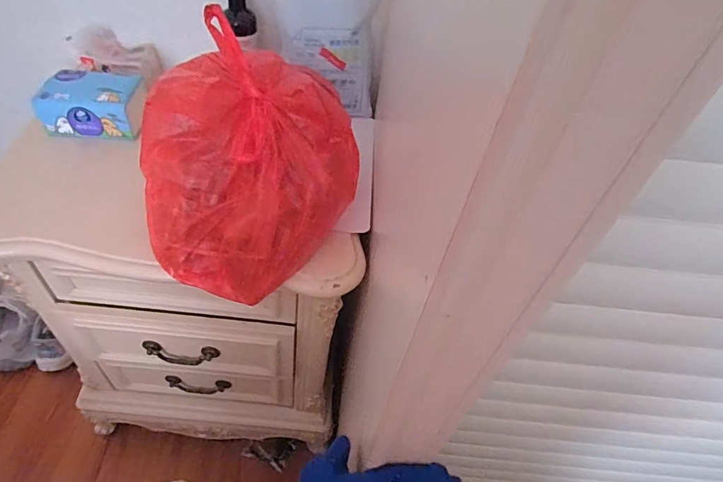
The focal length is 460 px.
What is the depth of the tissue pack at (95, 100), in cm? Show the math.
Edge pixels: (31, 100), (143, 108)
Real span ≈ 16.9 cm
Apparent span = √((143 - 31)² + (108 - 100)²) = 112 px
Depth = focal length · real span / apparent span = 460 · 16.9 / 112 = 69.4 cm
